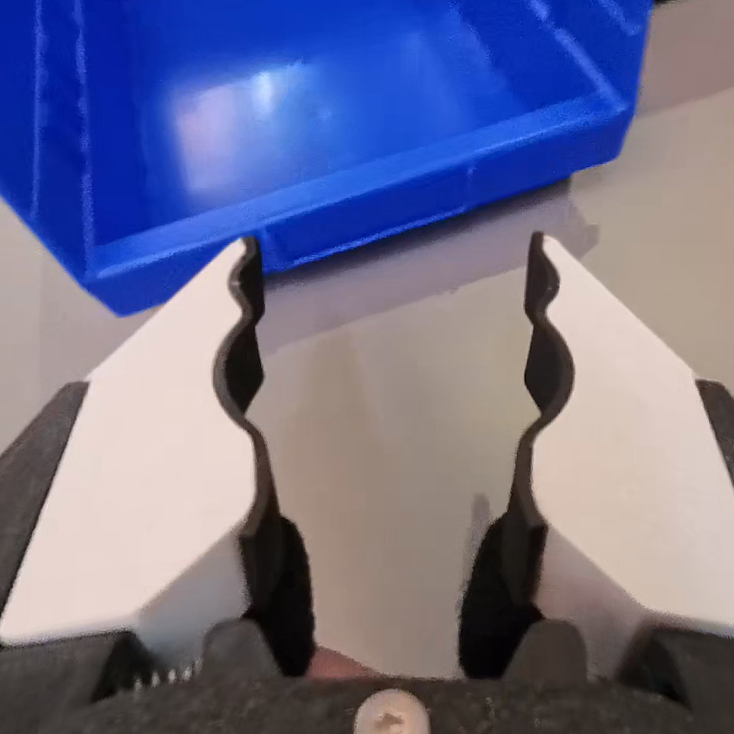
closer one (the empty blue bin @ (304,3), the point at (680,36)): The point at (680,36).
the point at (265,105) depth from viewpoint: 30.7 cm.
Euclidean distance the point at (606,237) to the empty blue bin @ (304,3): 23.3 cm.
spatial distance the point at (65,54) to the point at (680,36): 29.2 cm.
the point at (631,291) depth: 23.1 cm.
